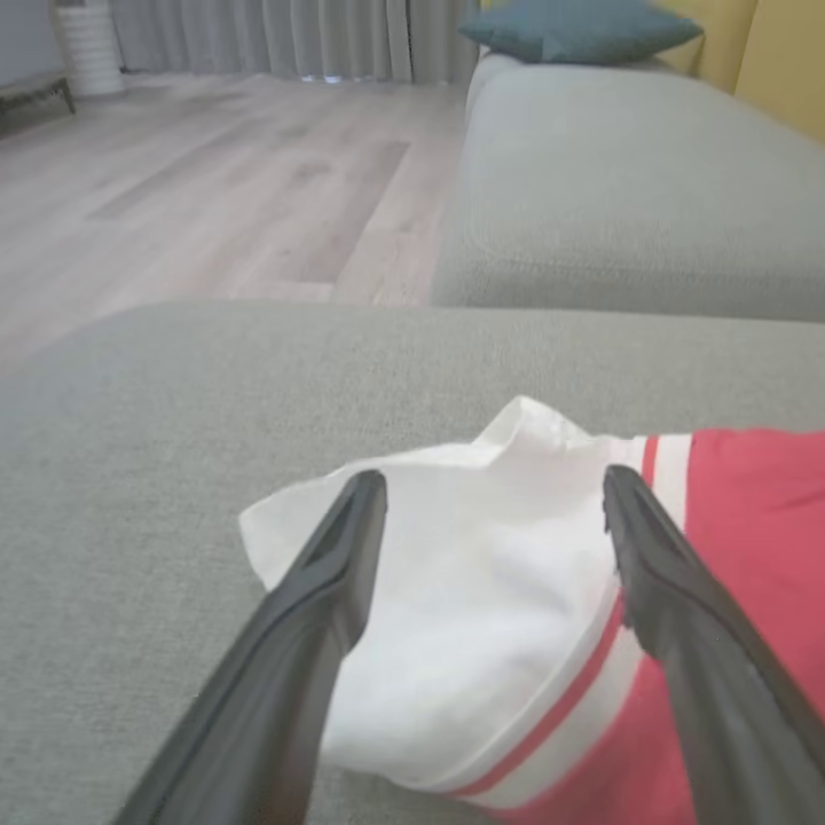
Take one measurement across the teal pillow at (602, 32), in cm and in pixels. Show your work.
Actual span ~ 63.0 cm
Edge pixels: (462, 32), (701, 32)
Apparent span = 701 - 462 = 239 px
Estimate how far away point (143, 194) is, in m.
1.541
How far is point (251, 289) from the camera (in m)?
1.131
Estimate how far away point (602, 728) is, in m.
0.121
